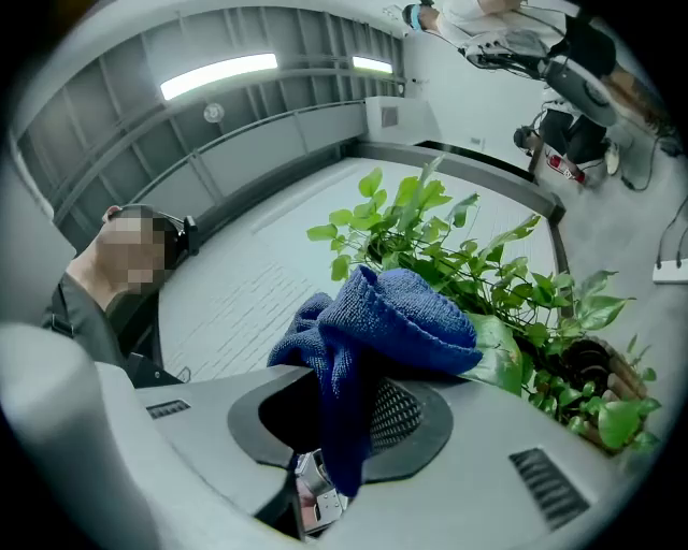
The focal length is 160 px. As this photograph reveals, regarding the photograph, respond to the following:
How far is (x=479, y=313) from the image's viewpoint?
1.443 ft

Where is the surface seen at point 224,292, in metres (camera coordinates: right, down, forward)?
(-1.010, 0.151, 1.185)

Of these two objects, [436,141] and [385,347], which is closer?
[385,347]

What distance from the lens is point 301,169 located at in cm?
230.2

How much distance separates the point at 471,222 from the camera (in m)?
1.203

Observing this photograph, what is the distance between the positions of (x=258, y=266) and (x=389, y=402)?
4.721 feet

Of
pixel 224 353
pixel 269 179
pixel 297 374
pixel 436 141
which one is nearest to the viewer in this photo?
pixel 297 374

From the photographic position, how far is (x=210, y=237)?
5.992 feet

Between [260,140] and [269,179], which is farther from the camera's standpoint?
[269,179]

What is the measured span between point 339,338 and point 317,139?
271.1 cm

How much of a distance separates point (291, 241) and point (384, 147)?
218.8cm

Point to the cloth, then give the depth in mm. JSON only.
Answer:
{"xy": [370, 329], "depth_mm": 76}

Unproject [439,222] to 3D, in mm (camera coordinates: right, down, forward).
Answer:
(453, -249, 697)

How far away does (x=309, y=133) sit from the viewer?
177.3 centimetres

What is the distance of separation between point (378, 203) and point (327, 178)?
1.626m

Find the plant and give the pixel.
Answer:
(505, 289)

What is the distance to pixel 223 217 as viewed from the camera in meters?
1.857

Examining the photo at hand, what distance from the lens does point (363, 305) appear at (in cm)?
7.9

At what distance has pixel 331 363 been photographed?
8.3cm
